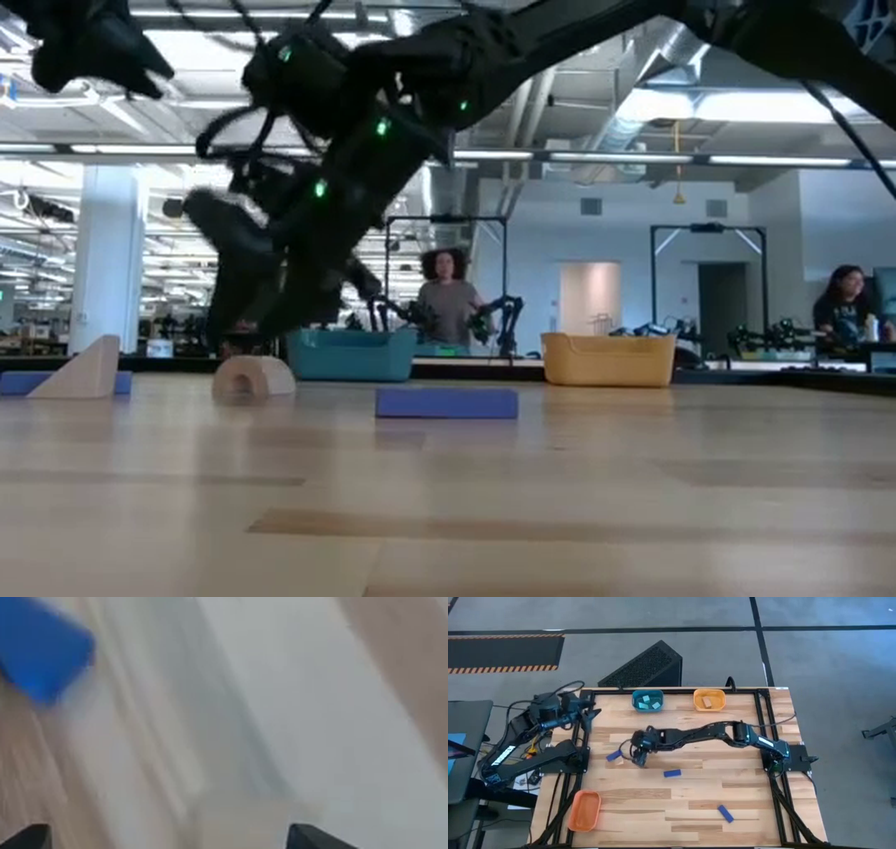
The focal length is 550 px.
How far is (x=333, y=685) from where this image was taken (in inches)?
8.03

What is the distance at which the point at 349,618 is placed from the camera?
219mm

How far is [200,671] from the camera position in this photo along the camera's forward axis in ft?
0.659

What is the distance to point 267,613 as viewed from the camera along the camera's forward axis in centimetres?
21.6

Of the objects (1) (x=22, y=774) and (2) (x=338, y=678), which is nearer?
(1) (x=22, y=774)

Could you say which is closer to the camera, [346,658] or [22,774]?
[22,774]

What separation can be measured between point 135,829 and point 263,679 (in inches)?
2.83

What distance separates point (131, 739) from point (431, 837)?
0.329ft

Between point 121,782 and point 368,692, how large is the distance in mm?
93

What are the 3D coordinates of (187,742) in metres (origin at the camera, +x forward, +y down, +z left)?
(0.187, 0.007, 0.013)

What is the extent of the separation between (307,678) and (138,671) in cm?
6.1

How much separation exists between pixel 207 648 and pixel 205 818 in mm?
66

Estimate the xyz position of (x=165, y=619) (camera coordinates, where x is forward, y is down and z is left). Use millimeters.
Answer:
(210, -40, 23)

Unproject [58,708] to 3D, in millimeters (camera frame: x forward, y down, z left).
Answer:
(187, -5, 60)

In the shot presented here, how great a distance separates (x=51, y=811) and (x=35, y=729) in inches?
1.24

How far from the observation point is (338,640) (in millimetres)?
214

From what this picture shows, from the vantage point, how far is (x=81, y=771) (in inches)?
7.00

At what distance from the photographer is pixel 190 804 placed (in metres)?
0.177

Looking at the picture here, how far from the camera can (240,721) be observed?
0.193 metres

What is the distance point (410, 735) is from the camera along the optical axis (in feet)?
0.650
